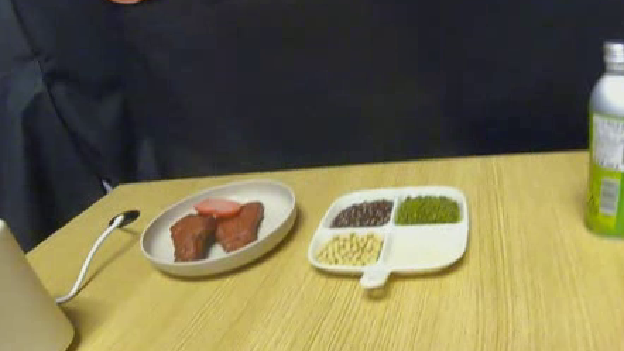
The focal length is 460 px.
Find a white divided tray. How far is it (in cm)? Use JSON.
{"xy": [422, 247], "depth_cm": 40.8}
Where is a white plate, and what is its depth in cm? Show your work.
Position in the image: (271, 193)
Endpoints: (144, 252), (295, 207)
Span in the image = sqrt((295 - 144)^2 + (252 - 207)^2) = 158 px
Actual span ≈ 19.9 cm
Depth = focal length * actual span / span in the image = 460 * 19.9 / 158 = 57.9 cm
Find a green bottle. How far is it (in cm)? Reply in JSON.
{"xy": [623, 113], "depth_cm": 28.9}
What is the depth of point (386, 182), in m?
0.596
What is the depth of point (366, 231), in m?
0.455
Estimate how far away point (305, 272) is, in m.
0.445
